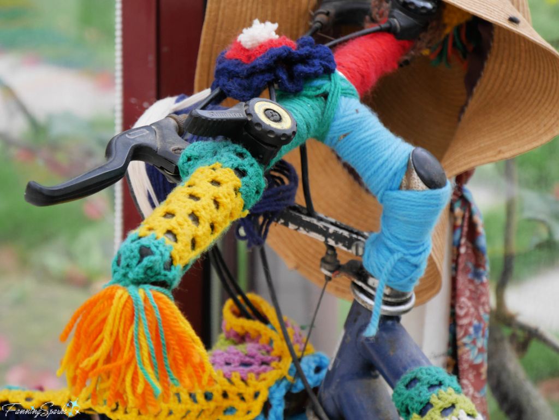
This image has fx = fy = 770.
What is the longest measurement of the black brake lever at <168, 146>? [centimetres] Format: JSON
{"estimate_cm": 15.2}
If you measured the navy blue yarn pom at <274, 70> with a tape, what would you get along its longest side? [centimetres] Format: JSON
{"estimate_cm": 7.5}
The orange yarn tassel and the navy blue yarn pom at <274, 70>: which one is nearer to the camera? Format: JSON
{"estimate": "orange yarn tassel"}
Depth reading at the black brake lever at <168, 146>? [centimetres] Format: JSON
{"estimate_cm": 44.6}
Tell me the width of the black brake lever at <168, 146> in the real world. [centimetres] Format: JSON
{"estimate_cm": 3.7}
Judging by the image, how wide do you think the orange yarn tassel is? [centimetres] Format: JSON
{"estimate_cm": 7.5}
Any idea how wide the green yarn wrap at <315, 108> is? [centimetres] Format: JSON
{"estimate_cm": 3.8}
